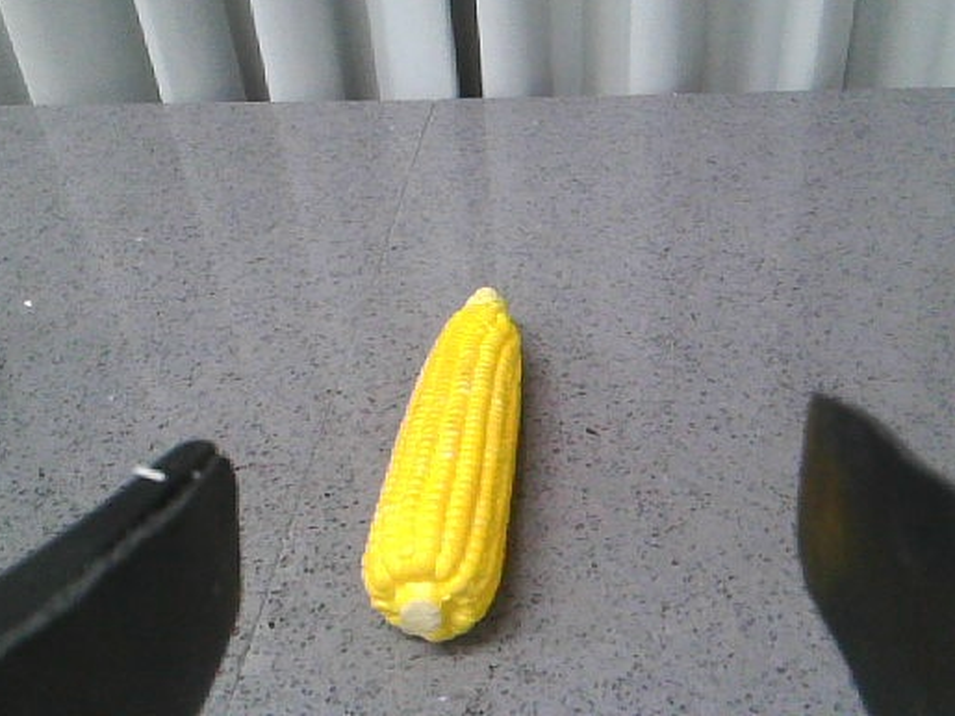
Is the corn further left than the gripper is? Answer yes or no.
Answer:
yes
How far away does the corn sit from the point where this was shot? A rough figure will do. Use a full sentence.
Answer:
The distance from the camera to the corn is 12 in.
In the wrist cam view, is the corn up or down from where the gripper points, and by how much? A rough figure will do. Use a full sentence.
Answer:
In the eye-in-hand camera, the up/down gap between the gripper's aim and the corn is 5 in down.
